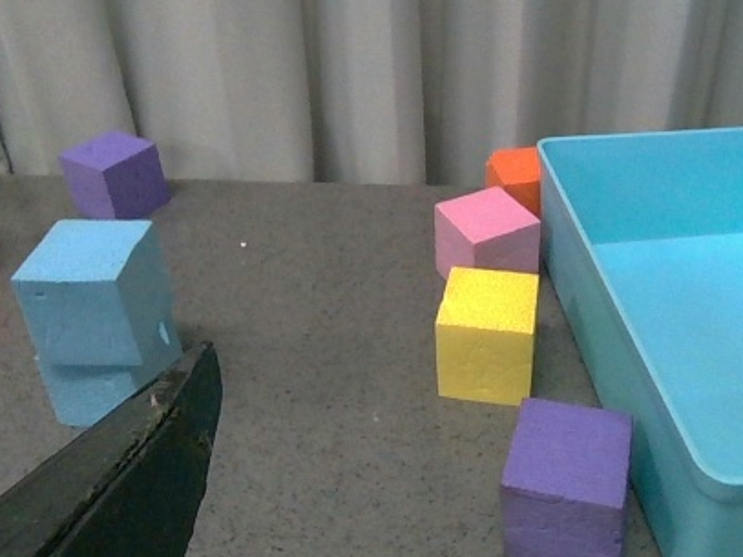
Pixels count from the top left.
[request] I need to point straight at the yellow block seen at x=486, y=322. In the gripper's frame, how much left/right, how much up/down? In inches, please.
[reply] right by 0.6 and down by 8.2
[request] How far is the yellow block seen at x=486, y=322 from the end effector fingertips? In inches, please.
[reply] 13.1
